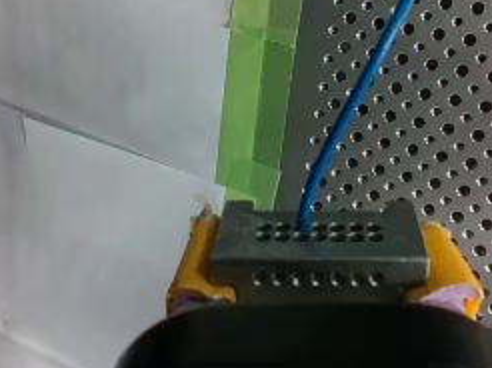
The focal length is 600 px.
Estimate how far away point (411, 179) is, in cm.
42.4
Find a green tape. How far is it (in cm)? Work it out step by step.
Position in the image: (251, 49)
Edge pixels: (230, 44), (293, 53)
Size in pixels = √((293 - 230)² + (53 - 44)²) = 64 px
Real size ≈ 4.8 cm
Distance = focal length × real size / size in pixels = 600 × 4.8 / 64 = 45.0 cm
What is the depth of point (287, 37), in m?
0.423
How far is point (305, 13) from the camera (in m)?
0.415
